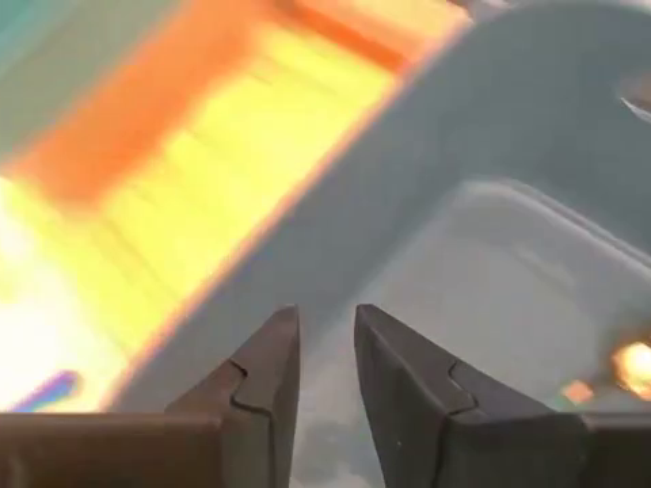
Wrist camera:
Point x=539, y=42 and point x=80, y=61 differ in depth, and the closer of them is point x=539, y=42.
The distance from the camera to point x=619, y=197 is 23.9 cm.
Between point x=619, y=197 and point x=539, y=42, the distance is 9.8 cm.
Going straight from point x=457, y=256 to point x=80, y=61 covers 25.0 cm.
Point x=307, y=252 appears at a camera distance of 18.4 cm.
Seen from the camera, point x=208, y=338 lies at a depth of 16.3 cm.
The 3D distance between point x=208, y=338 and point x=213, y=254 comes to 13.8 cm.
